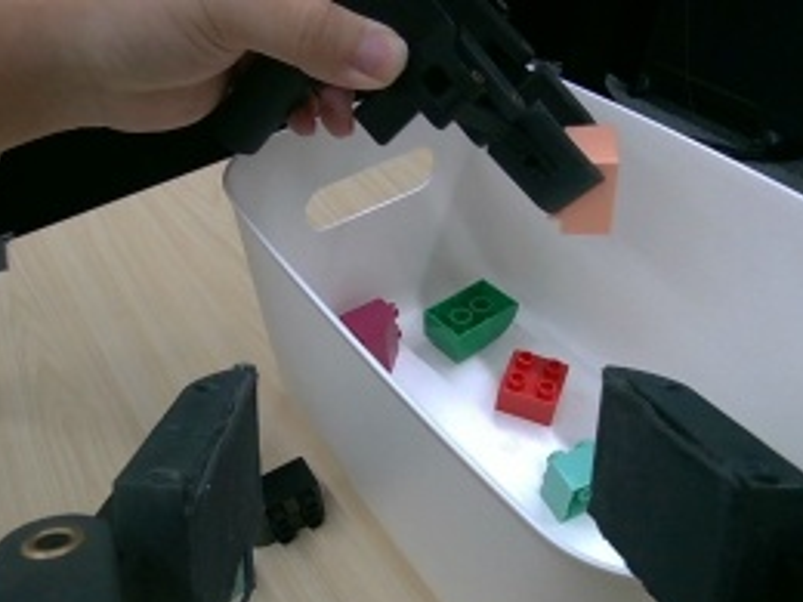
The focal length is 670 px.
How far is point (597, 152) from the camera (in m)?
0.248
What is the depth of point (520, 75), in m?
0.269
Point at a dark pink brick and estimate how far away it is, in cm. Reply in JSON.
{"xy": [378, 331], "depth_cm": 38.3}
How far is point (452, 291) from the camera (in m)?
0.435
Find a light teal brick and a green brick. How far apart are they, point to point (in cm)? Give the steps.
Light teal brick: at (566, 480), depth ≈ 30.9 cm
Green brick: at (470, 319), depth ≈ 39.7 cm
Difference across the image ≈ 8.6 cm
Depth difference = 39.7 - 30.9 = 8.8 cm
Straight-line distance = sqrt(difference across the image^2 + depth difference^2) = sqrt(8.6^2 + 8.8^2) = 12.3 cm
